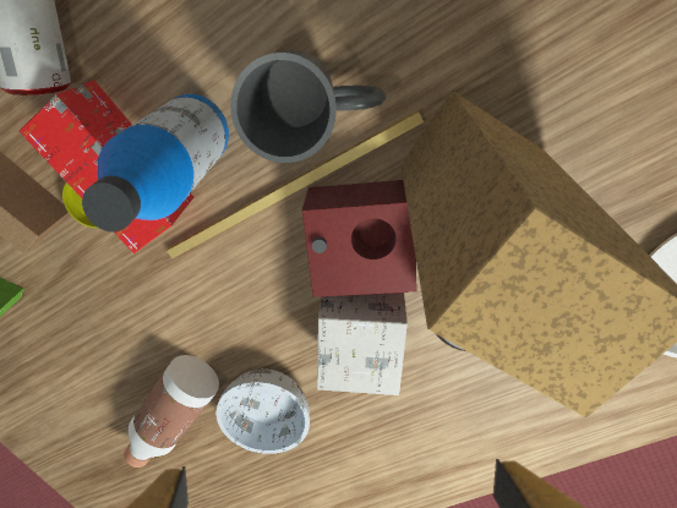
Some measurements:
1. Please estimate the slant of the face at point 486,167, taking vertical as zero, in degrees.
0
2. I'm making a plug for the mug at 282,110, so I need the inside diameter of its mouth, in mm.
66
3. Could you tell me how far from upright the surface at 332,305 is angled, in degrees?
0
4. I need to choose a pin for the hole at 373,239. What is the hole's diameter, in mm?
36
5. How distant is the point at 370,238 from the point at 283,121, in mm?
121
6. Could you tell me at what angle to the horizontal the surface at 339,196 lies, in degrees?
90
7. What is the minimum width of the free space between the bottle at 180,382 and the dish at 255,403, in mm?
6
